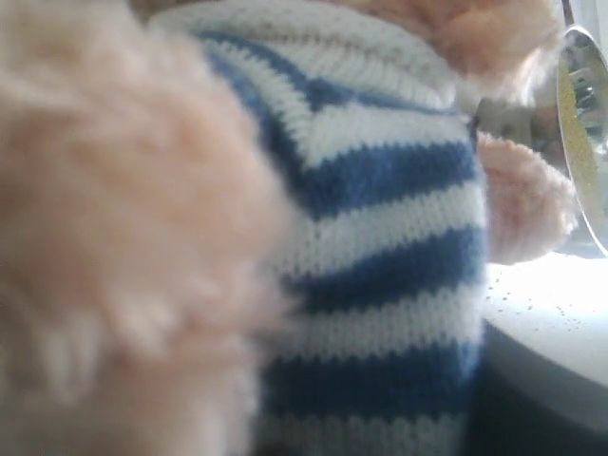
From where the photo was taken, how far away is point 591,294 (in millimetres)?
417

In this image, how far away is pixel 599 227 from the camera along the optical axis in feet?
0.992

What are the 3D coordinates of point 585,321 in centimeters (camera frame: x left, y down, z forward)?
(-24.0, 9.7, 39.9)

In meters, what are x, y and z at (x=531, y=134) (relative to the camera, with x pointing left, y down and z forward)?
(-0.121, -0.038, 0.248)

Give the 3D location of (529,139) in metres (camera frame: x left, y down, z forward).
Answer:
(-0.120, -0.036, 0.249)

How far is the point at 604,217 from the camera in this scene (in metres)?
0.314

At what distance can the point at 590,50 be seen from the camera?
1.016 ft

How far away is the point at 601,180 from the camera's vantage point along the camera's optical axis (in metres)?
0.330

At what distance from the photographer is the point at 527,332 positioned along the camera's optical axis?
33.4 cm

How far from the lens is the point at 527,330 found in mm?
334

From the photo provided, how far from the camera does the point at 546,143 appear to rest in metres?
0.241

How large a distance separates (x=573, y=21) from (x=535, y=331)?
1.070ft

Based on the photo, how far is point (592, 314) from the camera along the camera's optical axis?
412 mm

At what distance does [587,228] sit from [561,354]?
15.1cm
